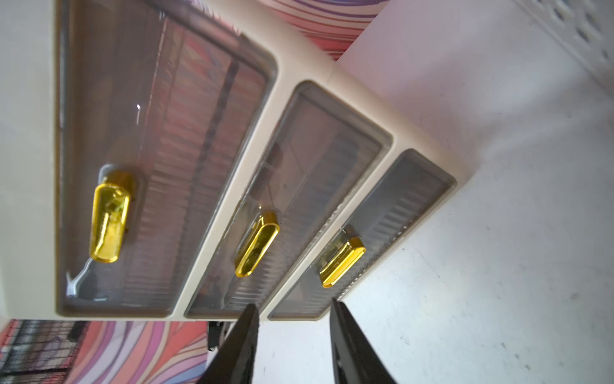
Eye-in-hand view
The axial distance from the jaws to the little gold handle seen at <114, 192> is 2.5 cm.
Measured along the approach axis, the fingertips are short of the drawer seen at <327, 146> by 5.4 cm.
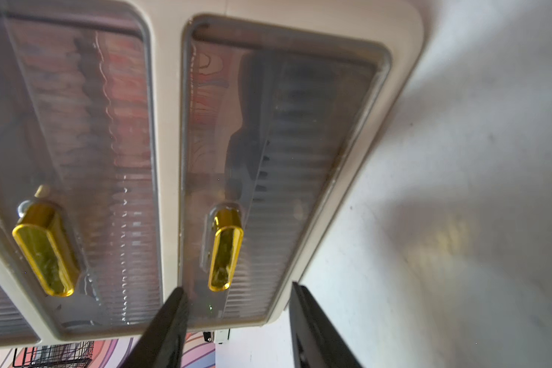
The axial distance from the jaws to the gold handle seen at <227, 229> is 2.3 cm.
